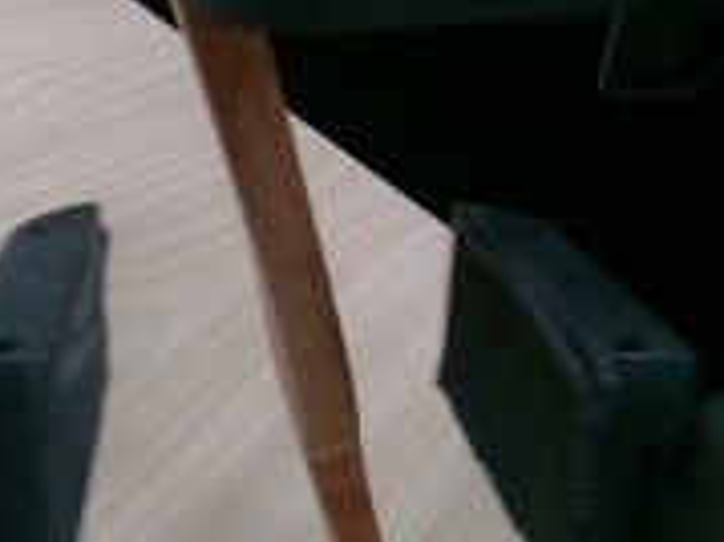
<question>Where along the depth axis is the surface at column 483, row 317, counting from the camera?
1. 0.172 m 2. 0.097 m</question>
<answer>2. 0.097 m</answer>
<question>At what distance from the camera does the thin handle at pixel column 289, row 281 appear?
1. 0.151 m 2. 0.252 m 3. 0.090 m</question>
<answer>3. 0.090 m</answer>
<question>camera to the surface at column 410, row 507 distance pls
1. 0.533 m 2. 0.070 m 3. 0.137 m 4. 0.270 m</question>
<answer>4. 0.270 m</answer>
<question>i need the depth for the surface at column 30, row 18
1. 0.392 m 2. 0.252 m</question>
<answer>1. 0.392 m</answer>
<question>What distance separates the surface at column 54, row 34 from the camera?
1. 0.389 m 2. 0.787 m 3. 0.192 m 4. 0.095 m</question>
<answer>1. 0.389 m</answer>
